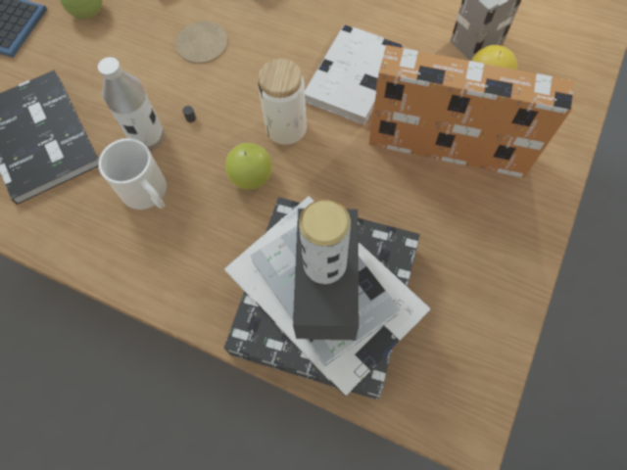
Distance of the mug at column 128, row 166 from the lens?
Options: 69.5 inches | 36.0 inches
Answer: 36.0 inches
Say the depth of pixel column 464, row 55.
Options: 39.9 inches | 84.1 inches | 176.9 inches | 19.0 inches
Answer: 39.9 inches
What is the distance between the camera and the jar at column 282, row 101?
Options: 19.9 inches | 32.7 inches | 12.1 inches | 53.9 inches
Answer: 32.7 inches
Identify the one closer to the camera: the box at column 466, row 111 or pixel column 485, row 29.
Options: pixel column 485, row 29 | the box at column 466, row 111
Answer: the box at column 466, row 111
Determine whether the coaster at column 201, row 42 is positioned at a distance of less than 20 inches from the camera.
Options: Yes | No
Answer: No
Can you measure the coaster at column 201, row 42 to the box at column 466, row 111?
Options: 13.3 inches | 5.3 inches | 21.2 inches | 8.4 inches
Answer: 21.2 inches
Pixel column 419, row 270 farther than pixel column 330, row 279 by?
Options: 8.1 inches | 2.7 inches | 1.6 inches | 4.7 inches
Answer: 8.1 inches
